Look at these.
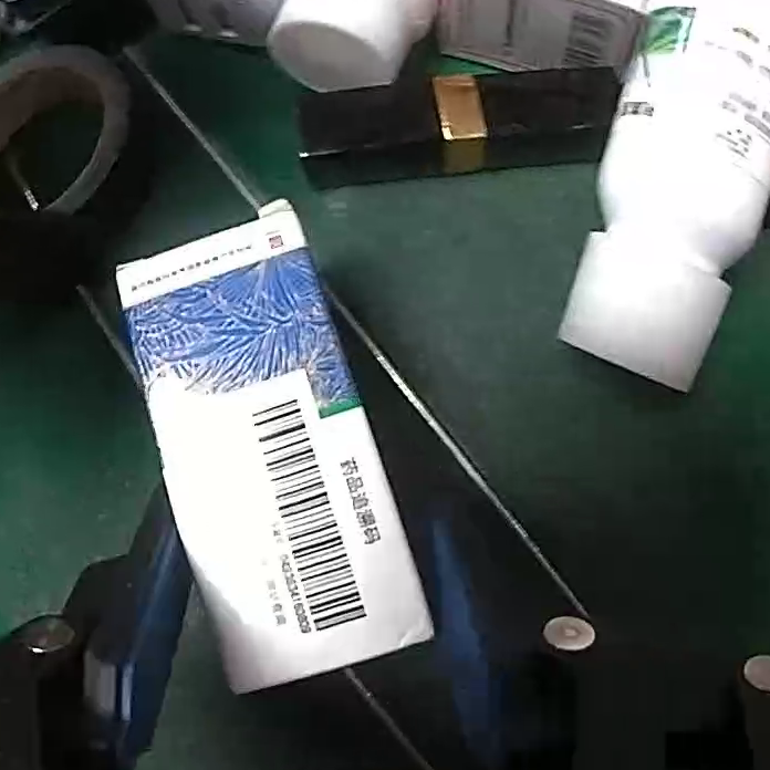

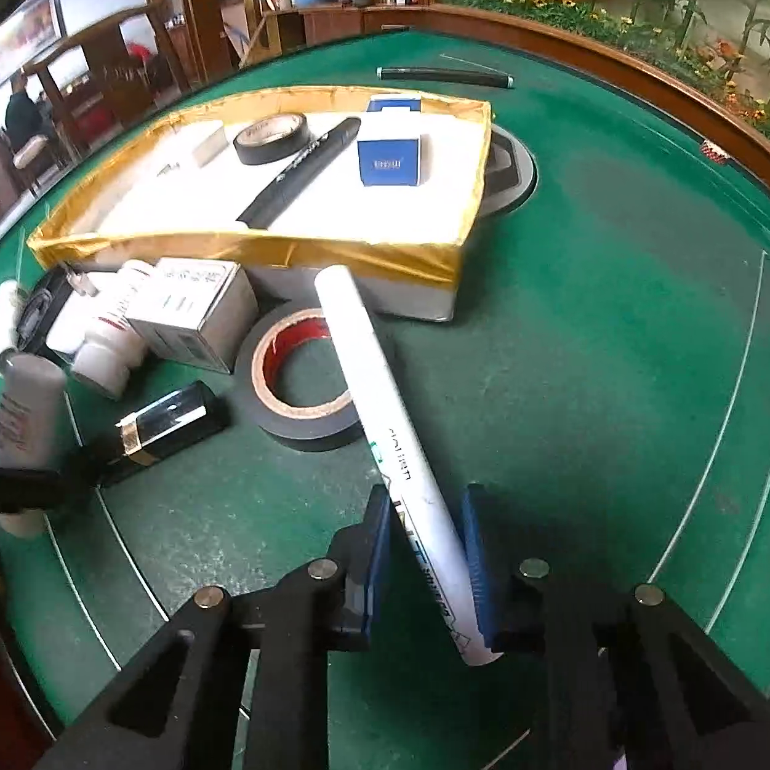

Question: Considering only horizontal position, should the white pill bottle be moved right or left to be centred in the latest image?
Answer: Right.

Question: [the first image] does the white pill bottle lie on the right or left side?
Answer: Right.

